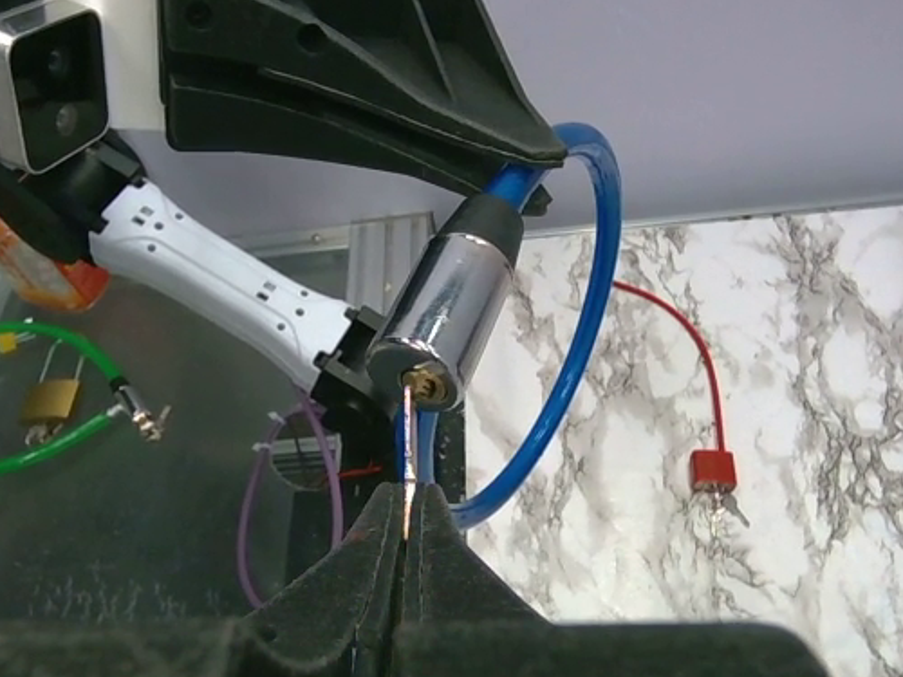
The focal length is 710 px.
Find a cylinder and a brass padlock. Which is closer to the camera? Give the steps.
Cylinder: at (443, 318), depth ~ 16.0 cm
Brass padlock: at (49, 405), depth ~ 71.7 cm
Comparison: 16.0 < 71.7
Closer to the camera: cylinder
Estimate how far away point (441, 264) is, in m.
0.170
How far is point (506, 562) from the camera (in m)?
0.583
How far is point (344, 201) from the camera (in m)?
0.800
